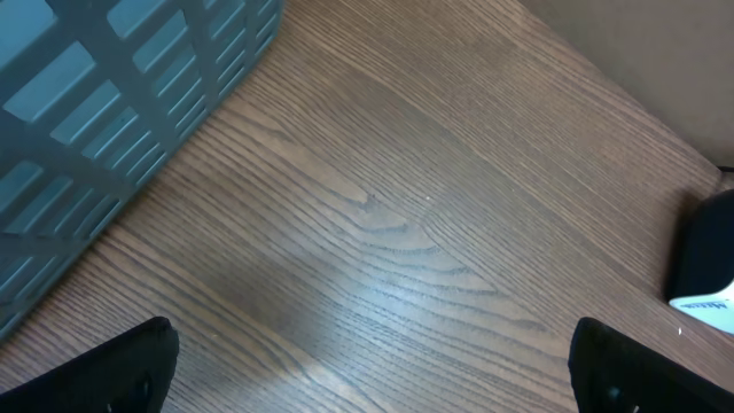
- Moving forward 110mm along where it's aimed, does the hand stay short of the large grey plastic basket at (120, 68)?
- no
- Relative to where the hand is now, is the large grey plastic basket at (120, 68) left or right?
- left
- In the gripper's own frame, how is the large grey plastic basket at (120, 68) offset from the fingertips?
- left: 84mm / up: 59mm / forward: 64mm
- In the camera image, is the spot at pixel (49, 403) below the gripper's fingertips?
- yes
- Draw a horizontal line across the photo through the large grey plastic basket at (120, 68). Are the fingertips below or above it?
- below
